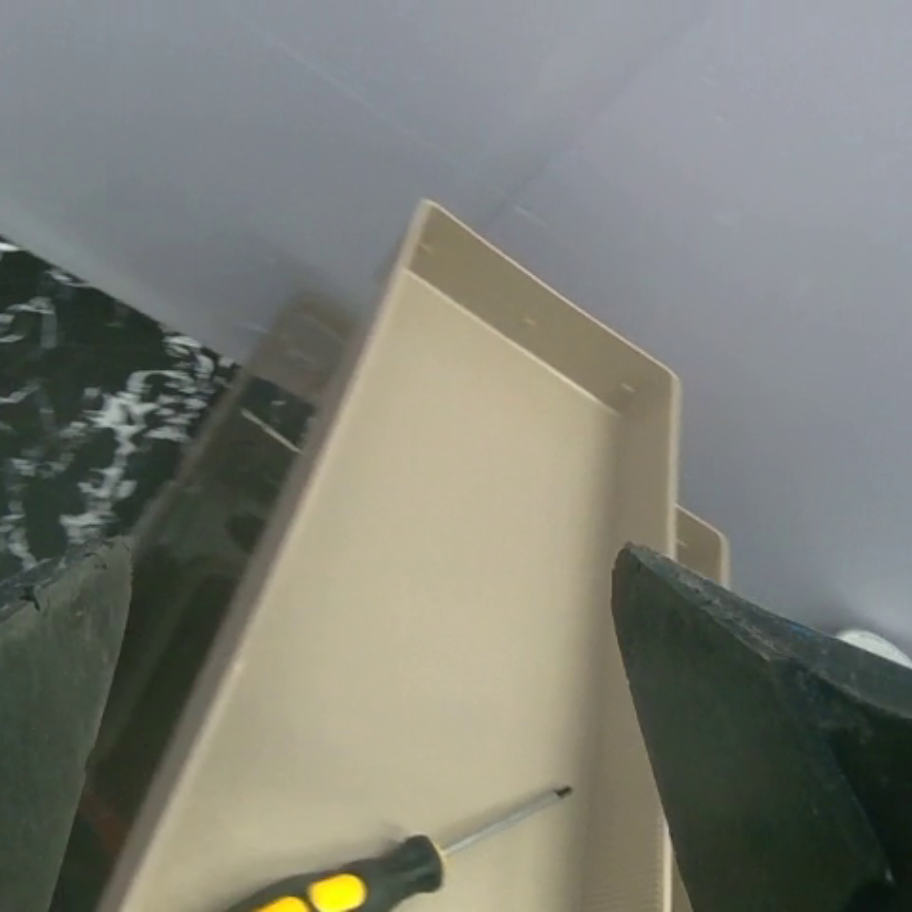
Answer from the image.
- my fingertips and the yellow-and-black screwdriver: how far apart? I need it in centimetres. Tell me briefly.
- Distance is 16.0 centimeters.
